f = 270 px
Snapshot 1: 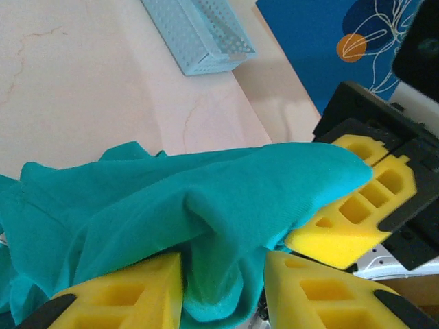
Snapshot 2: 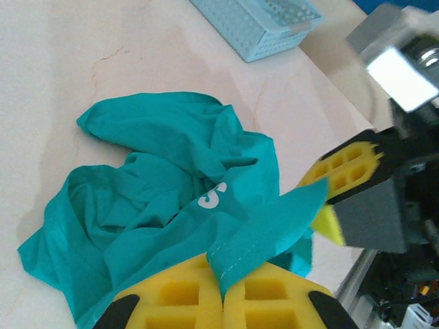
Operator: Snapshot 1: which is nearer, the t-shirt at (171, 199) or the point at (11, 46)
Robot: the t-shirt at (171, 199)
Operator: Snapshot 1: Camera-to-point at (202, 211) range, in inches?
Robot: ~3.1 in
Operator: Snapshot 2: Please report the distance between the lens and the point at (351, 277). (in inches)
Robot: ~15.2 in
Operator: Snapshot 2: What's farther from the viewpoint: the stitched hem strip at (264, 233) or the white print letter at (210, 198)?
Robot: the white print letter
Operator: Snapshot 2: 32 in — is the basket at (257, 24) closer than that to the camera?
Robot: yep
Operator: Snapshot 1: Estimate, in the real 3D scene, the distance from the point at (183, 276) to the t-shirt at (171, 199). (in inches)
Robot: ~1.1 in
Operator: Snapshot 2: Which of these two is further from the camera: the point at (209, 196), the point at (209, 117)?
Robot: the point at (209, 117)
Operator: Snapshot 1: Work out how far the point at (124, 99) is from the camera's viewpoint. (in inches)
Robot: ~16.9 in
